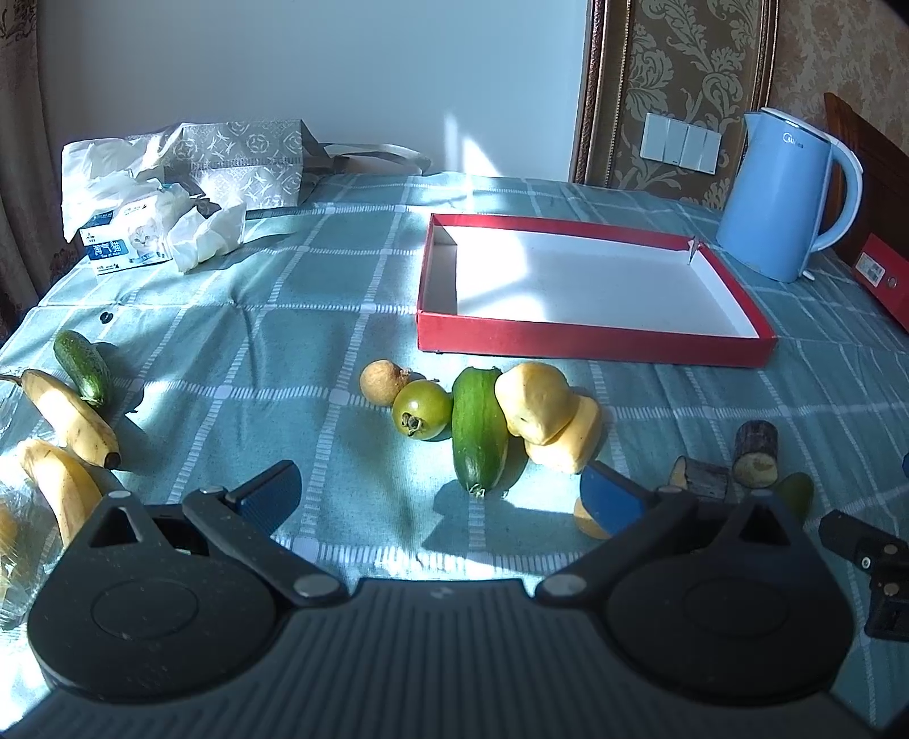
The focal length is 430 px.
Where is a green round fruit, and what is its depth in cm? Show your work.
Pixel: (422, 410)
Edge pixels: (391, 410), (451, 410)
Apparent size = 451 - 391 = 60 px
Physical size ~ 3.4 cm
Distance = focal length * physical size / apparent size = 430 * 3.4 / 60 = 24.4 cm
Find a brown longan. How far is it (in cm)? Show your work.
Pixel: (379, 383)
Edge pixels: (367, 400), (395, 364)
Apparent size = sqrt((395 - 367)**2 + (400 - 364)**2) = 46 px
Physical size ~ 2.8 cm
Distance = focal length * physical size / apparent size = 430 * 2.8 / 46 = 26.2 cm
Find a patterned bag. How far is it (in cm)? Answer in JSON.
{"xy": [241, 163], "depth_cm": 46.7}
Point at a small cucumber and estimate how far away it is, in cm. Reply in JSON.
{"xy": [83, 367], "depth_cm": 24.1}
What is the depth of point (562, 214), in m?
0.522
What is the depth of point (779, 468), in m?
0.226
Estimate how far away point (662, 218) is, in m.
0.550
